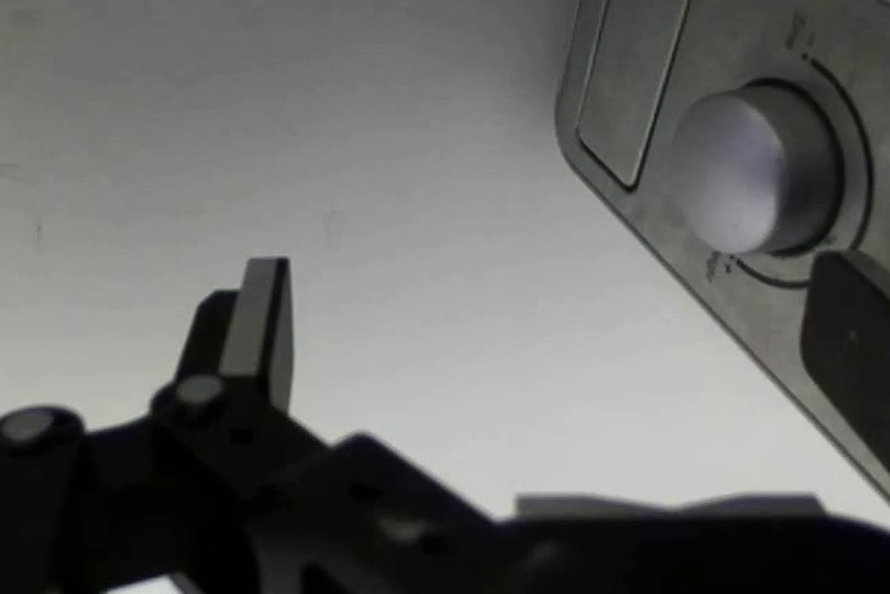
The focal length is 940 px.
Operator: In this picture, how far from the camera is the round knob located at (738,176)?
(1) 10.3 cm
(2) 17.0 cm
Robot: 2
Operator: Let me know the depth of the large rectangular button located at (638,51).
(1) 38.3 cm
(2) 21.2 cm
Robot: 2
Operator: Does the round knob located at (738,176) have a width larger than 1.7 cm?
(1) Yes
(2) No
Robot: 1
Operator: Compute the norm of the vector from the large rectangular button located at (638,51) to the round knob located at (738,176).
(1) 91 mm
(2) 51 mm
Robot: 2
